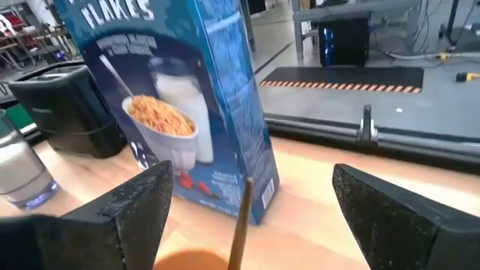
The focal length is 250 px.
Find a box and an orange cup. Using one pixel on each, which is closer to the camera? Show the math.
Box: at (163, 48), depth ~ 18.8 cm
Orange cup: at (189, 259), depth ~ 14.7 cm
Depths: 14.7 < 18.8
Answer: orange cup
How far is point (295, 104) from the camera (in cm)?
219.2
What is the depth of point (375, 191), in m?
0.08
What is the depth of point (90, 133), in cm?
44.3
